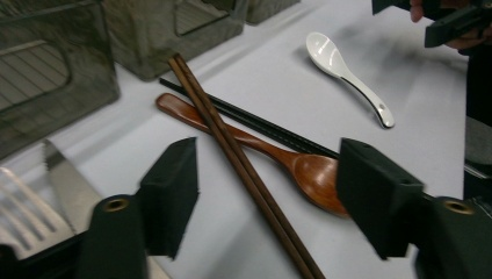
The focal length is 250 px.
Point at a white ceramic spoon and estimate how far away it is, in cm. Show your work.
Location: (325, 55)
Edges: (308, 37), (394, 123)
Size in pixels = √((394 - 308)² + (123 - 37)²) = 122 px
Actual size ≈ 13.0 cm
Distance = focal length × actual size / size in pixels = 250 × 13.0 / 122 = 26.6 cm
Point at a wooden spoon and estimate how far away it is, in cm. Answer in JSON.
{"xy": [311, 169], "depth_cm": 17.8}
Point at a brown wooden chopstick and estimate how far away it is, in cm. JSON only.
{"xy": [284, 231], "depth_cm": 14.9}
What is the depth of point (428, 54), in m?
0.36
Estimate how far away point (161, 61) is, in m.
0.22
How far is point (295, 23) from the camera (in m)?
0.35
